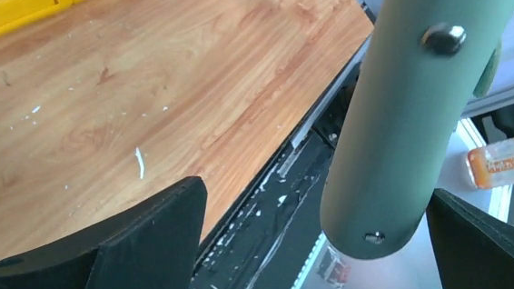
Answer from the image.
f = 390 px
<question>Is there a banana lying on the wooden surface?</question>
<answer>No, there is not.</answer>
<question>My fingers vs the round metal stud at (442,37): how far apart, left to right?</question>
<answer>0.025 m right</answer>
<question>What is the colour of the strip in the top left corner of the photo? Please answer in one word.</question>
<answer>Yellow</answer>
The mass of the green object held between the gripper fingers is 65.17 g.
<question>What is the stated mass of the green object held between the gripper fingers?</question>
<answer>65.17 g</answer>
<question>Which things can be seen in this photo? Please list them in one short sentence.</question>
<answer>The photo shows a wooden surface, a green handle-like object with metal studs, two dark gripper fingers, a yellow edge, and an orange-and-clear item at the right.</answer>
